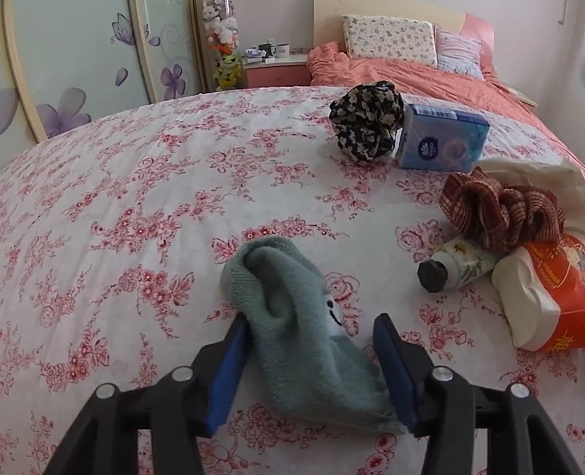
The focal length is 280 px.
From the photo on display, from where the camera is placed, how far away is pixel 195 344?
4.66 inches

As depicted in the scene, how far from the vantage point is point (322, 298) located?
10.5 centimetres

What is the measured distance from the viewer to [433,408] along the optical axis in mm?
58

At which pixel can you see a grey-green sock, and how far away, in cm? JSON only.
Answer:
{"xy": [297, 321], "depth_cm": 10.2}

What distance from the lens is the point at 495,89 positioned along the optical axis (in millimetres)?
1340

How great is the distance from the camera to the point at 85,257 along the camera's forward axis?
0.522 ft

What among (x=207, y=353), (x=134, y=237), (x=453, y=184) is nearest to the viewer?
(x=207, y=353)

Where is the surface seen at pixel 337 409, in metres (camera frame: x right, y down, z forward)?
(0.015, 0.061, 0.083)

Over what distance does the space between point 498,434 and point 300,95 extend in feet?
1.213

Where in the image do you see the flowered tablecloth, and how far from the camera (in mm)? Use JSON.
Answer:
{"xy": [135, 214], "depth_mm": 185}

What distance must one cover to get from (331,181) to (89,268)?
18.4 cm

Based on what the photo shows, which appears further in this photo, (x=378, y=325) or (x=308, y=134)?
(x=308, y=134)

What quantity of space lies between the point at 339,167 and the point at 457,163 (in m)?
0.101

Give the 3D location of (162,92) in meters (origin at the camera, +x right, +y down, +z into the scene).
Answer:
(-0.772, -0.854, 1.326)

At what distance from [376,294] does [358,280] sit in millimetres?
12

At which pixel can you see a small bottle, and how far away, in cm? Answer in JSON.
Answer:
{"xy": [454, 264], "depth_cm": 11.8}

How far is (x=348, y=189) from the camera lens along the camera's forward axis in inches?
7.42

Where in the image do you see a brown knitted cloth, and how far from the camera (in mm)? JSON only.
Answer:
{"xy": [499, 210], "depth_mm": 102}

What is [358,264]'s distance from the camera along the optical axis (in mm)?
146

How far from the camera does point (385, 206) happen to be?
0.577ft

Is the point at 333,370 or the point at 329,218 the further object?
the point at 329,218

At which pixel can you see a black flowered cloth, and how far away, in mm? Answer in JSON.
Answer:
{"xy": [368, 119], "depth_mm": 184}

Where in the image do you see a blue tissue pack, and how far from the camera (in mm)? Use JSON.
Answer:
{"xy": [441, 143], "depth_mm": 180}
